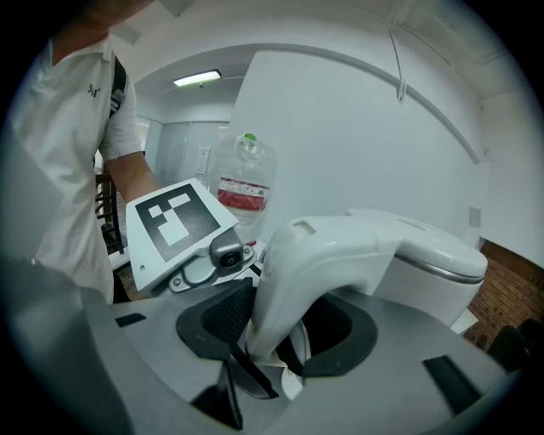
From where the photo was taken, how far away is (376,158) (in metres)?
0.539

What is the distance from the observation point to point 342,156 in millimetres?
585

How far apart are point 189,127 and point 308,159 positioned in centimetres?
379.6

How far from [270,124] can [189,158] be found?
3345mm

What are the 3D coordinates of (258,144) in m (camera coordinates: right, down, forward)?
(-0.053, -0.267, 0.434)

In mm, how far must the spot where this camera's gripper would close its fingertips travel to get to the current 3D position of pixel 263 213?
440

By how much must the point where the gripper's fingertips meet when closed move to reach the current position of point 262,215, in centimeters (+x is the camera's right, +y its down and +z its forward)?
(-3.9, -5.7, 42.8)

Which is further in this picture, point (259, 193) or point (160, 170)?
point (160, 170)

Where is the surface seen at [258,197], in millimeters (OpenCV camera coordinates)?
(-55, -73, 490)

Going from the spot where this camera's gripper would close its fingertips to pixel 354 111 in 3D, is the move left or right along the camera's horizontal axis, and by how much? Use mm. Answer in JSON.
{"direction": "right", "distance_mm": 445}

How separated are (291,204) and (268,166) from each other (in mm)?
296

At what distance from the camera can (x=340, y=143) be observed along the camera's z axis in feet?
1.871

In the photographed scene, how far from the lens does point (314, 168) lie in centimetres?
63.7

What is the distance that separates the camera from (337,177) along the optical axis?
2.023 ft

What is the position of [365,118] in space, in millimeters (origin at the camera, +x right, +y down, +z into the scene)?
(496, -525, 497)

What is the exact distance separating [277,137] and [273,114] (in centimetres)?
14.9

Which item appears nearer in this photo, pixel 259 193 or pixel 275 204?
pixel 259 193

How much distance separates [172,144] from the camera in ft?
9.572

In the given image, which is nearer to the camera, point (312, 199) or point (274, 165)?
point (274, 165)

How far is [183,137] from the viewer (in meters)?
2.783

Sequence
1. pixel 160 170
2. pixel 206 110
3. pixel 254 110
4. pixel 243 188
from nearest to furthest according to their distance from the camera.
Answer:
pixel 243 188, pixel 254 110, pixel 206 110, pixel 160 170

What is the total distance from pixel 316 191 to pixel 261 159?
35.7cm

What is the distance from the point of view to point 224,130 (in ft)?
8.269

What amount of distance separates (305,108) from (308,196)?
50.7cm

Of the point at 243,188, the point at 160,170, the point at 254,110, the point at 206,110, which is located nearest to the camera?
the point at 243,188

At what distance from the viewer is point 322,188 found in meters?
0.645
